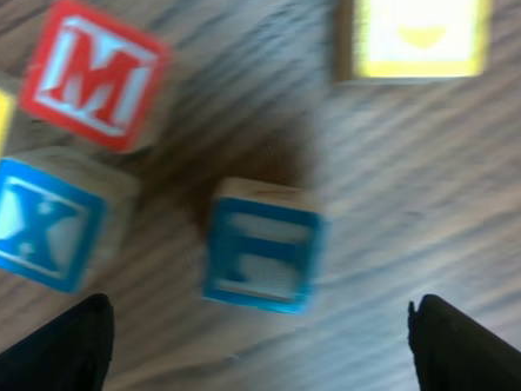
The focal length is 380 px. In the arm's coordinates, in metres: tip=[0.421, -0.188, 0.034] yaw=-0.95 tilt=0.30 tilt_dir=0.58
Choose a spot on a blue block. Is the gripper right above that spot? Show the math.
Blue block: at (260, 250)
Spot straight below the gripper: (255, 295)
Error right in the image: about 0.001 m
Error up in the image: about 0.014 m
Image right, in the arm's axes = (cos(yaw), sin(yaw)) = (cos(-0.95), sin(-0.95)) = (0.582, -0.813)
Image up, in the arm's axes = (-sin(yaw), cos(yaw)) = (0.813, 0.582)
Move = error right * image right + error up * image up = 0.001 * (0.582, -0.813) + 0.014 * (0.813, 0.582) = (0.012, 0.007) m
Target = tip + move = (0.421, -0.188) + (0.012, 0.007) = (0.433, -0.181) m
Length of the move = sqrt(0.012^2 + 0.007^2) = 0.014 m
Lined up (within 0.02 m)? 0.014 < 0.02, so yes
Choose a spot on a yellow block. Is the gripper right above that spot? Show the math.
Yellow block: at (422, 20)
Spot straight below the gripper: (255, 295)
Error right in the image: about 0.042 m
Error up in the image: about 0.074 m
Image right, in the arm's axes = (cos(yaw), sin(yaw)) = (cos(-0.95), sin(-0.95)) = (0.582, -0.813)
Image up, in the arm's axes = (-sin(yaw), cos(yaw)) = (0.813, 0.582)
Move = error right * image right + error up * image up = 0.042 * (0.582, -0.813) + 0.074 * (0.813, 0.582) = (0.085, 0.009) m
Target = tip + move = (0.421, -0.188) + (0.085, 0.009) = (0.506, -0.179) m
Length of the move = sqrt(0.085^2 + 0.009^2) = 0.085 m
Lined up (within 0.02 m)? 0.085 >= 0.02, so no
